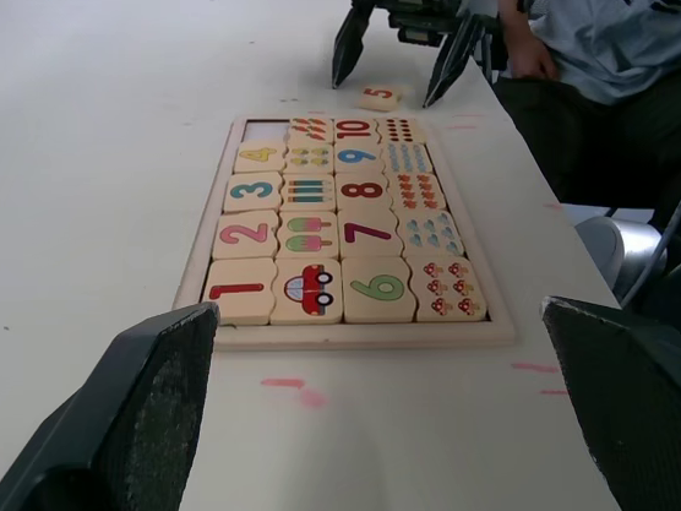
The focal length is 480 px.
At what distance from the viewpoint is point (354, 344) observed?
0.175 meters

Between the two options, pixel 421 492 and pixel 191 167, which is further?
pixel 191 167

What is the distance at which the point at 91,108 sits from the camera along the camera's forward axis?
33.4 cm

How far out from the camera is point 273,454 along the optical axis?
5.65 inches

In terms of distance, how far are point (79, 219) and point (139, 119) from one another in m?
0.116

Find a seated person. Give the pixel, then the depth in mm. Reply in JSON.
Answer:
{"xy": [606, 45], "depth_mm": 905}

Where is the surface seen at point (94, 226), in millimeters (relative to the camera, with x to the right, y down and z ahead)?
(-118, -14, 229)

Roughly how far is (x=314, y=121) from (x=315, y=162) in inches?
2.15

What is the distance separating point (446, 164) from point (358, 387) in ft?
0.540

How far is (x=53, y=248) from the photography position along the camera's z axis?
0.706 ft

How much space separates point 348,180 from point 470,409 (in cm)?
14.3

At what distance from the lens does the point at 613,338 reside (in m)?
0.078

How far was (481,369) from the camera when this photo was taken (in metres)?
0.170

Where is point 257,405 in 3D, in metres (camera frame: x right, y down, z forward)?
(-0.027, 0.049, 0.156)

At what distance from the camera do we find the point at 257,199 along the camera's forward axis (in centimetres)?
24.6

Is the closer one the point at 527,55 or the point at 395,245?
the point at 395,245

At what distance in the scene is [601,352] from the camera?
8.1 centimetres
